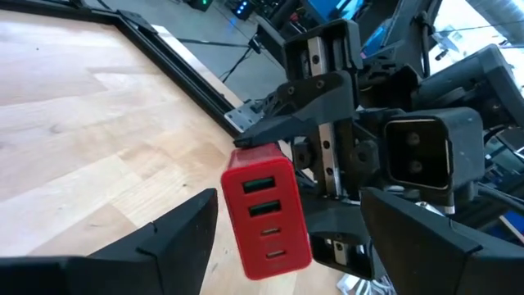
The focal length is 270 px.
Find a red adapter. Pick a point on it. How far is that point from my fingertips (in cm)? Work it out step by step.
Where the fingertips would meet: pixel (288, 196), depth ≈ 11.0 cm
Red adapter: pixel (259, 181), depth ≈ 9.9 cm
Forward = object depth - fingertip depth = 9.9 - 11.0 = -1.1 cm
Right of the fingertips ≈ -1.2 cm
Down from the fingertips ≈ -0.8 cm
Distance = sqrt(forward^2 + right^2 + down^2) = sqrt((-1.1)^2 + (-1.2)^2 + (-0.8)^2) = 1.8 cm
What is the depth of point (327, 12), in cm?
88.3
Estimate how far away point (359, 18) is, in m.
0.432
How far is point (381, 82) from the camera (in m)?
0.254
